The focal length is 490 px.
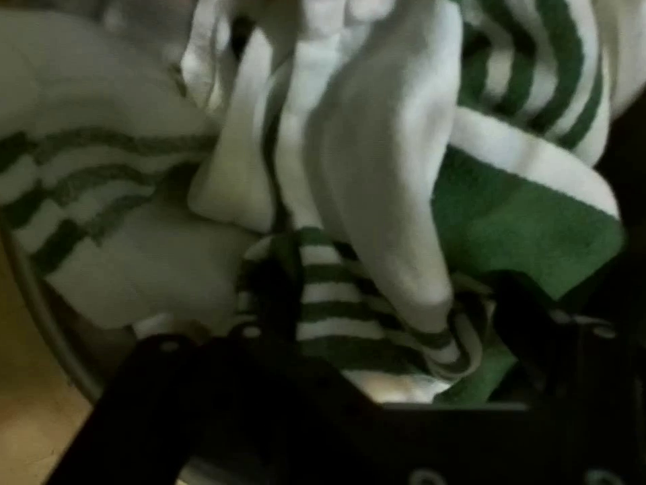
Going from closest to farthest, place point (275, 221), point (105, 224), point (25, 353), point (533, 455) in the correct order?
point (533, 455)
point (105, 224)
point (275, 221)
point (25, 353)

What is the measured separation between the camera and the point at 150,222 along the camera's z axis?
0.461 feet

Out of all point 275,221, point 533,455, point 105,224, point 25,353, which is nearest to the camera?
point 533,455

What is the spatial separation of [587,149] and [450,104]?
0.06 meters

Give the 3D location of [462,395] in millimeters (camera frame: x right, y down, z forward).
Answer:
(51, 57, 185)

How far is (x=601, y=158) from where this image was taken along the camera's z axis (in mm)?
187

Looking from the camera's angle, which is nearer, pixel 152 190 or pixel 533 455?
pixel 533 455

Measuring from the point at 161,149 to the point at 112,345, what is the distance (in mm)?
59

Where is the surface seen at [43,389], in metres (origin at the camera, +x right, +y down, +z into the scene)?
(-0.155, 0.082, 0.267)

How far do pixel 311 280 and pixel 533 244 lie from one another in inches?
2.99

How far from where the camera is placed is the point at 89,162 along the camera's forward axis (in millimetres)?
128

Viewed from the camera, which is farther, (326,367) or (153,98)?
(153,98)

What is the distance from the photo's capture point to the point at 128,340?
0.14 meters

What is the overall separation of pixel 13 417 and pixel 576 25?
1.044 ft

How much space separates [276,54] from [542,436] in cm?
11.6

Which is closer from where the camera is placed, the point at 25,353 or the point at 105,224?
the point at 105,224

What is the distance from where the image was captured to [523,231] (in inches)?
6.50

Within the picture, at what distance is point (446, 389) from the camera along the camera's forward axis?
0.18m

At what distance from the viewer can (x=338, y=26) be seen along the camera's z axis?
0.450 feet

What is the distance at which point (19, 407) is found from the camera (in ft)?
0.88

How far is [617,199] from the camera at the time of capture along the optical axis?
19.0 centimetres

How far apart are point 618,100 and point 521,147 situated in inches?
1.71

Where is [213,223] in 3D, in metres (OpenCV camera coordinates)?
(-0.034, -0.006, 0.151)
